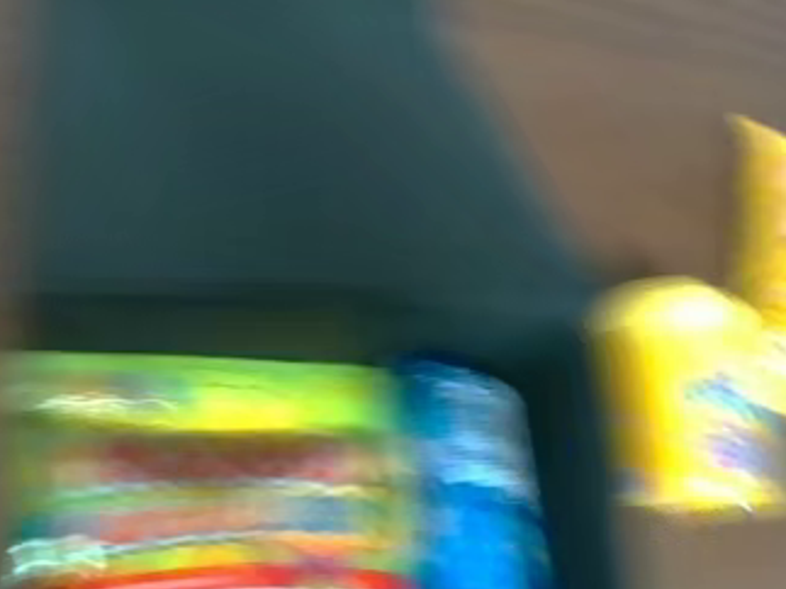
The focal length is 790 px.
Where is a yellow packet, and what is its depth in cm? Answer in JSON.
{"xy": [704, 466], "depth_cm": 31.0}
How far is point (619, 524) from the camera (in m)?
0.261
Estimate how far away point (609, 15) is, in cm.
43.2
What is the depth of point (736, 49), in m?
0.463
